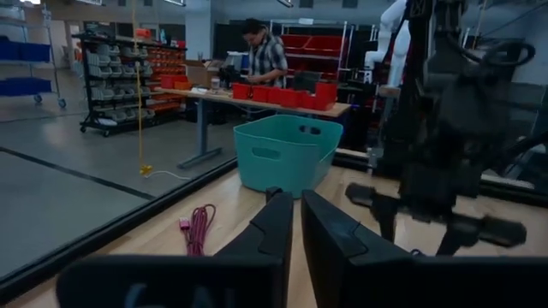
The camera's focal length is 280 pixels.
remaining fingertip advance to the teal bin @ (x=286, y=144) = 38.2 cm.
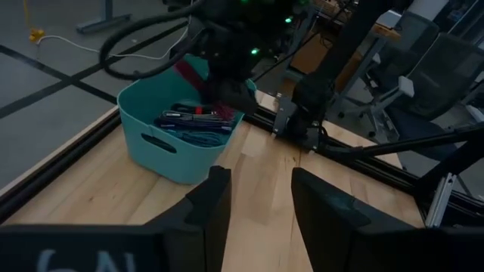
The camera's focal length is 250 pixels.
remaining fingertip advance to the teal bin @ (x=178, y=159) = 25.4 cm.
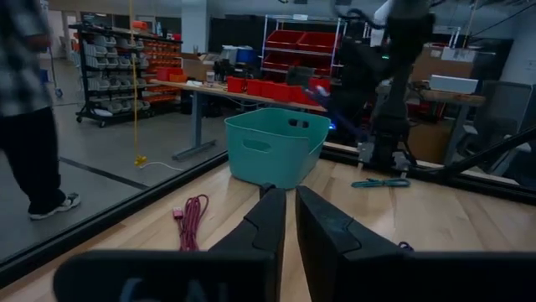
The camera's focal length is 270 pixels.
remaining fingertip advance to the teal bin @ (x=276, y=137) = 38.4 cm.
